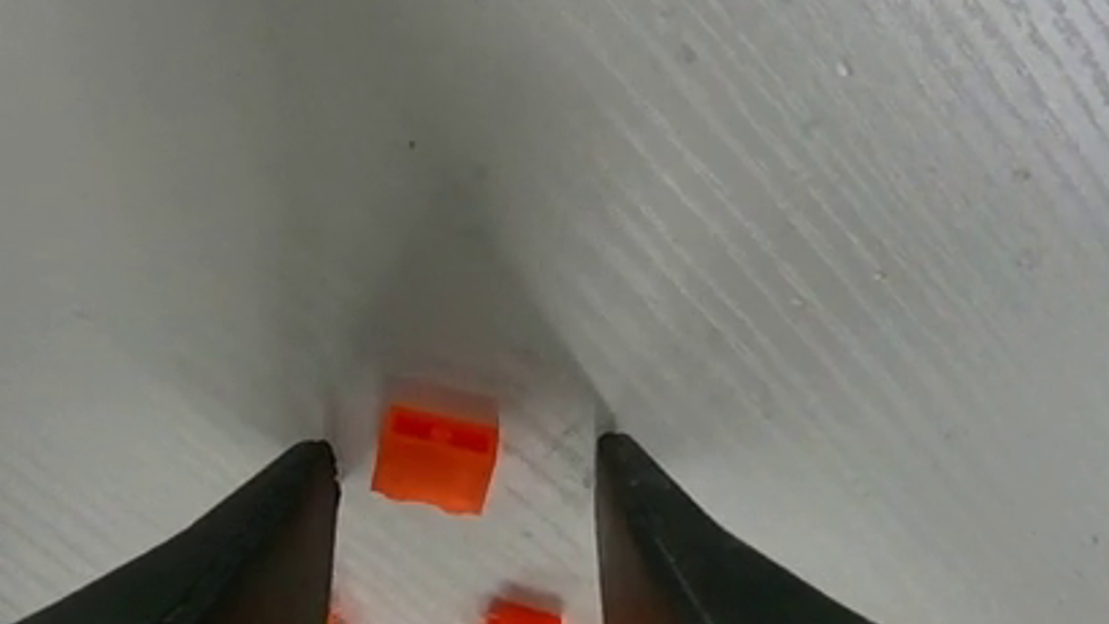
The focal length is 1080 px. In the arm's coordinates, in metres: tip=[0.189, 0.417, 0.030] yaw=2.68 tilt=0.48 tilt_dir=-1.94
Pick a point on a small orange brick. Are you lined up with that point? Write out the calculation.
Small orange brick: pixel (437, 454)
Spot straight below the gripper: (463, 461)
Error right in the image: about -0.003 m
Error up in the image: about 0.003 m
Image right, in the arm's axes = (cos(yaw), sin(yaw)) = (cos(2.68), sin(2.68)) = (-0.895, 0.445)
Image up, in the arm's axes = (-sin(yaw), cos(yaw)) = (-0.445, -0.895)
Move = error right * image right + error up * image up = -0.003 * (-0.895, 0.445) + 0.003 * (-0.445, -0.895) = (0.001, -0.004) m
Target = tip + move = (0.189, 0.417) + (0.001, -0.004) = (0.190, 0.413) m
Length of the move = sqrt(0.001^2 + (-0.004)^2) = 0.004 m
Lined up (within 0.02 m)? 0.004 < 0.02, so yes
